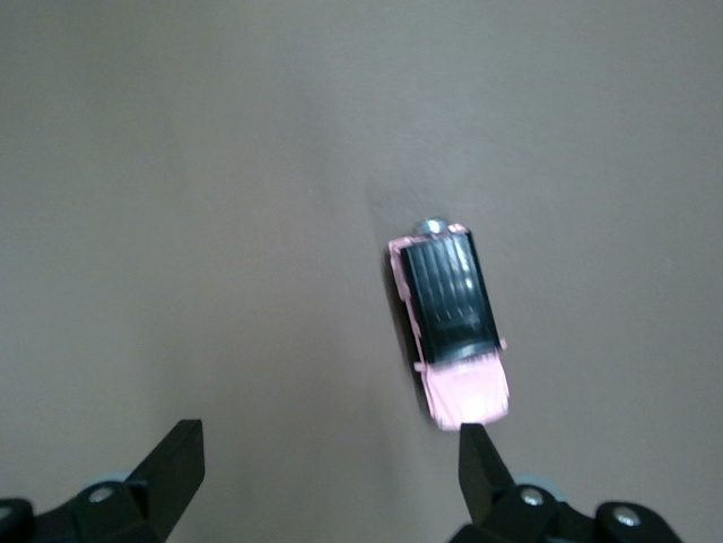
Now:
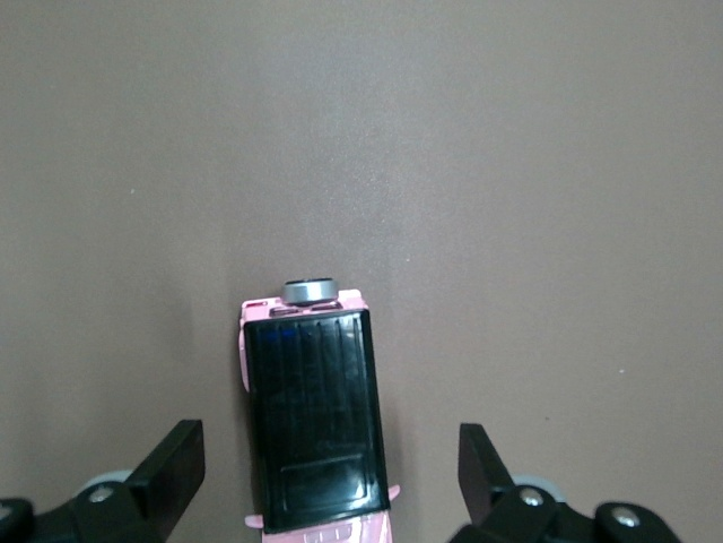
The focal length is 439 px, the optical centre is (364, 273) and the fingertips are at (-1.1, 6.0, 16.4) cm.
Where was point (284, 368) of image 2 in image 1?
[426, 270]
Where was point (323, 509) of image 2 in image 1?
[458, 348]
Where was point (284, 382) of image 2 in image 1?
[428, 279]
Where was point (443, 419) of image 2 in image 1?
[529, 301]
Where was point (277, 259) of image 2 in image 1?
[404, 216]
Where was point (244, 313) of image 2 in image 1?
[391, 247]
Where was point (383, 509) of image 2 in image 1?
[497, 349]
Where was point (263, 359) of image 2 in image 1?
[414, 266]
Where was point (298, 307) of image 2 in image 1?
[426, 236]
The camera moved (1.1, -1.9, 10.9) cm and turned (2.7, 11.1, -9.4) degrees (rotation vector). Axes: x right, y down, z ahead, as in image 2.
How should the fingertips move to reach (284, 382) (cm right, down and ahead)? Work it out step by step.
Same point in image 1: (428, 279)
Lens distortion: small
Without the rotation = (428, 279) rotated by (-2.7, -11.1, 9.4) degrees = (339, 303)
Shift in y = 303 - 382 = -79 px
Pixels from centre = 303 - 273 = 30 px
Depth = (focal length * move down - pixels from centre * move ahead) / shift = (439 * (-1.9) - 30 * 10.9) / (-79) = (-834.1 - 327) / (-79) = -1161.1 / (-79) = 14.7 cm
Right of the camera = (x - centre x) * depth / focal length = (284 - 364) * 14.7 / 439 = -2.7 cm
Down from the camera = (y - centre y) * depth / focal length = (382 - 273) * 14.7 / 439 = 3.6 cm
Offset = (right, down, depth) - fingertips = (-2.7, 3.6, 14.7) - (-1.1, 6.0, 16.4) = (-1.6, -2.4, -1.7) cm
Between the fingers? no
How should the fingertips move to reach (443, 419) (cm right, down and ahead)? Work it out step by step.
Same point in image 1: (529, 301)
Lens distortion: small
Without the rotation = (529, 301) rotated by (-2.7, -11.1, 9.4) degrees = (430, 339)
Shift in y = 339 - 419 = -80 px
Pixels from centre = 339 - 273 = 66 px
Depth = (focal length * move down - pixels from centre * move ahead) / shift = (439 * (-1.9) - 66 * 10.9) / (-80) = (-834.1 - 719.4) / (-80) = -1553.5 / (-80) = 19.4 cm
Right of the camera = (x - centre x) * depth / focal length = (443 - 364) * 19.4 / 439 = 3.5 cm
Down from the camera = (y - centre y) * depth / focal length = (419 - 273) * 19.4 / 439 = 6.5 cm
Offset = (right, down, depth) - fingertips = (3.5, 6.5, 19.4) - (-1.1, 6.0, 16.4) = (4.6, 0.5, 3.0) cm
Between the fingers? no
